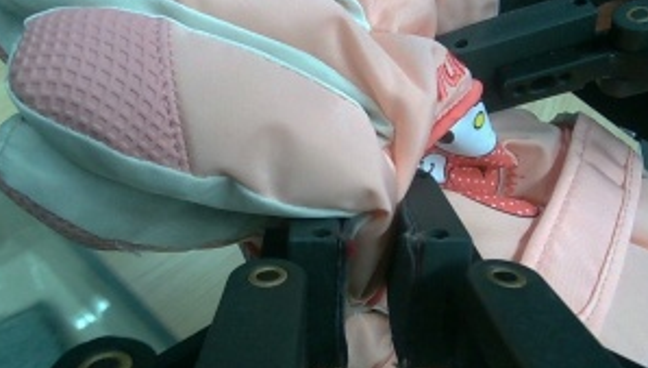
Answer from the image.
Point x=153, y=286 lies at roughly 0.299 m from the camera.
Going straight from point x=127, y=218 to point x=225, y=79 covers 0.029 m.
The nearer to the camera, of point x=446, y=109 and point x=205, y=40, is point x=205, y=40.
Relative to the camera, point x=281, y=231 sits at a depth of 0.083 m.
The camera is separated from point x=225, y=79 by 0.070 m.
